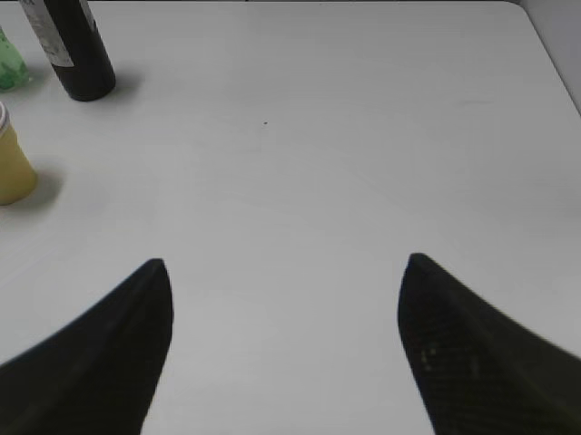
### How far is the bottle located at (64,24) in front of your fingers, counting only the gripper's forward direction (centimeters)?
38.2 cm

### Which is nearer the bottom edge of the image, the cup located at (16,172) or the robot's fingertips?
The robot's fingertips

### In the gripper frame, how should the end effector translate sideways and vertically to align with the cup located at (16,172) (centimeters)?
Left: 24.3 cm, down: 7.3 cm

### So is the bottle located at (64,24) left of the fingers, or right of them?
Left

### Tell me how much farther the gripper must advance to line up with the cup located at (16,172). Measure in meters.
0.292 m

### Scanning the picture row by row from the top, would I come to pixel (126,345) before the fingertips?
No

